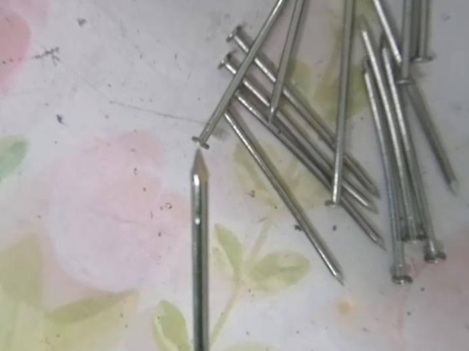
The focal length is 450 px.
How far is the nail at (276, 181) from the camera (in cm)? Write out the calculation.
Actual size ~ 7.2 cm
Edge pixels: (228, 111), (343, 279)
Size in the image = sqrt((343 - 228)**2 + (279 - 111)**2) = 204 px
Depth = focal length * actual size / size in the image = 450 * 7.2 / 204 = 15.9 cm
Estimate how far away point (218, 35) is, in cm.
16.1
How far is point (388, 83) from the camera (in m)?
0.153
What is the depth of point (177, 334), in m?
0.181
